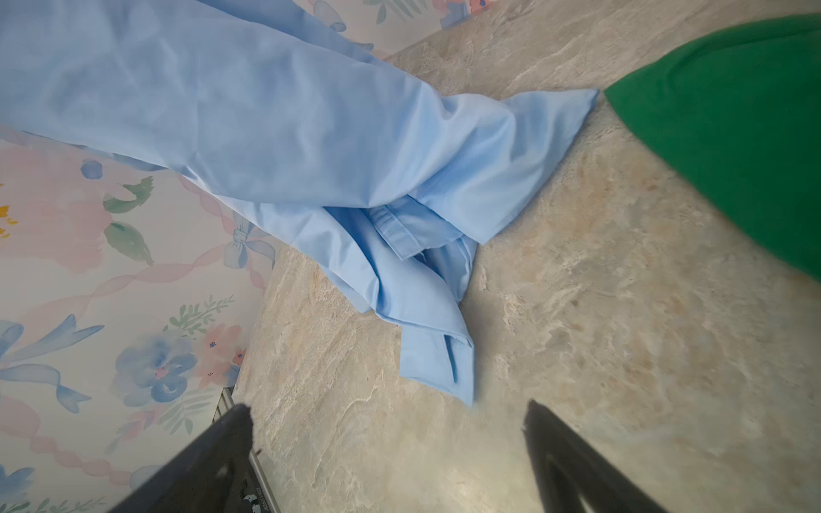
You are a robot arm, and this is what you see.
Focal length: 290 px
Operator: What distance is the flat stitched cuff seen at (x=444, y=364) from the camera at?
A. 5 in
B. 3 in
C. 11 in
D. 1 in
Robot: C
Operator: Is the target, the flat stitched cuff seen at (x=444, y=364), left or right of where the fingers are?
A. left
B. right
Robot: B
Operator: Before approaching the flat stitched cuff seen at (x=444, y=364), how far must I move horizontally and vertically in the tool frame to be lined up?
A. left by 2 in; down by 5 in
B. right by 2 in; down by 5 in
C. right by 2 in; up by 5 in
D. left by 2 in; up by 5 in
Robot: B
